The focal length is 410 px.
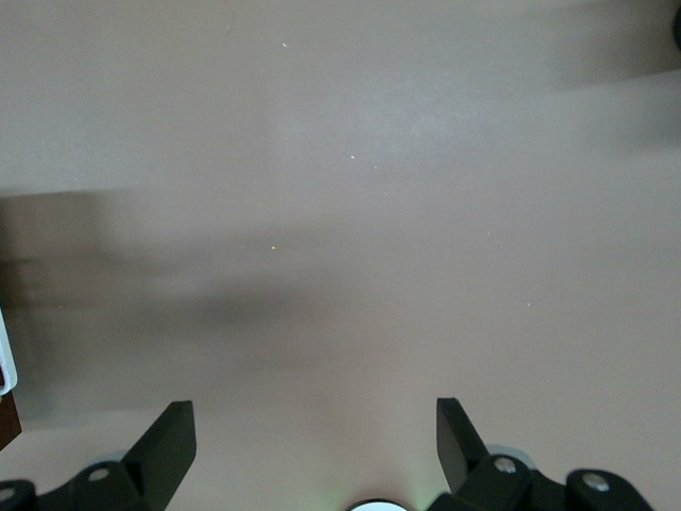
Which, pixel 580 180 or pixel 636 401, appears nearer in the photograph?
pixel 580 180

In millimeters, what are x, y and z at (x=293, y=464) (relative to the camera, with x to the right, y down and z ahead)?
(-84, 347, 685)

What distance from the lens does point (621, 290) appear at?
61.4cm

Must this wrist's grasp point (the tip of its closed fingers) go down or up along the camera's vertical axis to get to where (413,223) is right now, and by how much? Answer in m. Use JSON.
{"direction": "up", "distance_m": 0.109}

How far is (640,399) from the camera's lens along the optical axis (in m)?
0.652

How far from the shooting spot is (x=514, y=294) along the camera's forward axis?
61.8 cm

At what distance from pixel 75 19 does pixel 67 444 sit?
0.652 meters

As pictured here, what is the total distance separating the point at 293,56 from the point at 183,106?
0.544 ft

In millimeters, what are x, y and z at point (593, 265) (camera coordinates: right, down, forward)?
(371, 13, 607)

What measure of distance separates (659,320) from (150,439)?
0.739 meters

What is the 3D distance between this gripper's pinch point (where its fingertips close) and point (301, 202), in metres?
0.453

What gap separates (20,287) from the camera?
0.623 m

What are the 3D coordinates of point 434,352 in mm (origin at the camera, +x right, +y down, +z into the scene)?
(142, 149, 639)

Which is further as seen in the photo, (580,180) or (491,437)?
(491,437)

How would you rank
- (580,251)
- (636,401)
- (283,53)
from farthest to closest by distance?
(636,401), (580,251), (283,53)

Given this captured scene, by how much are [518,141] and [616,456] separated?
54.3cm

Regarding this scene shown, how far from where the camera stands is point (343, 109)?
56.5 cm

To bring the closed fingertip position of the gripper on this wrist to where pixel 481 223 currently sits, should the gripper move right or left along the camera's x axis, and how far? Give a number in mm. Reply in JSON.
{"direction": "right", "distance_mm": 211}

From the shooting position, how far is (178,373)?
65.1cm

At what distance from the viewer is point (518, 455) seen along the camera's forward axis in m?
0.675

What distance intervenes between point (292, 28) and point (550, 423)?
0.712m

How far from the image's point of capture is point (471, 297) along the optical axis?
61.9cm

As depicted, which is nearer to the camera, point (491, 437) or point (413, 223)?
point (413, 223)

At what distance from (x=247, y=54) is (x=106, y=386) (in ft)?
1.815

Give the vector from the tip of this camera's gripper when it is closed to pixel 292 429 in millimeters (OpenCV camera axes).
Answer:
(-73, 222, 507)

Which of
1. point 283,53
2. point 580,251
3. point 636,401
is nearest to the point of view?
point 283,53

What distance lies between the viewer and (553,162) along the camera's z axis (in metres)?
0.576
